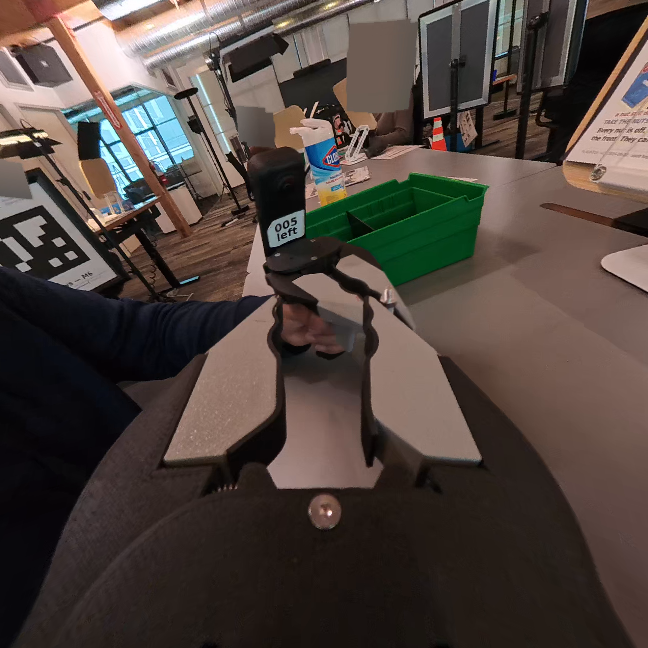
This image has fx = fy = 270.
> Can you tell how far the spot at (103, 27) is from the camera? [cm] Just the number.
414
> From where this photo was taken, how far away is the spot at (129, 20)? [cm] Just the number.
421
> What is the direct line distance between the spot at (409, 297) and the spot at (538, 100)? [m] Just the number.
6.67
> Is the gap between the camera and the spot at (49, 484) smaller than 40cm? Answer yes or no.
yes
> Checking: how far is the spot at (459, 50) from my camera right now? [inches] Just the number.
39
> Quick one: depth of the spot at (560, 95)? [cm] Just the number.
208
